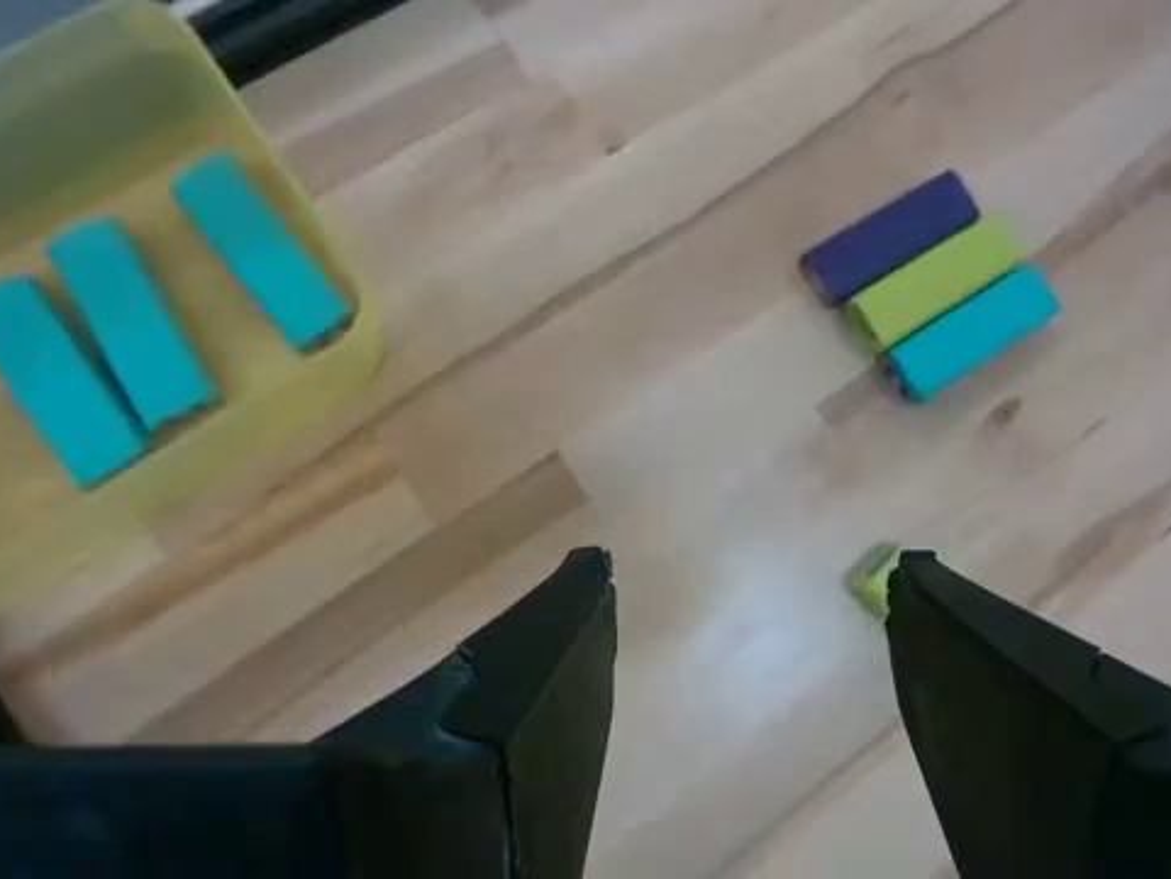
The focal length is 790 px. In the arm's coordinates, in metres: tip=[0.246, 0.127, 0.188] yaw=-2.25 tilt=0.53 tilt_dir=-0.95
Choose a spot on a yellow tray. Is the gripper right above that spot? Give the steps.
Yellow tray: at (42, 523)
Where the gripper would land: (633, 578)
Offset right in the picture ≈ -0.209 m
Offset up in the picture ≈ 0.020 m
Picture right, in the arm's axes = (cos(yaw), sin(yaw)) = (cos(-2.25), sin(-2.25)) = (-0.628, -0.778)
Picture up, in the arm's axes = (-sin(yaw), cos(yaw)) = (0.778, -0.628)
Move = offset right × picture right + offset up × picture up = -0.209 × (-0.628, -0.778) + 0.020 × (0.778, -0.628) = (0.147, 0.150) m
New position = tip + move = (0.246, 0.127) + (0.147, 0.150) = (0.393, 0.277) m
Length of the move = √(0.147² + 0.150²) = 0.210 m
Lined up (within 0.02 m)? 0.210 ≥ 0.02, so no
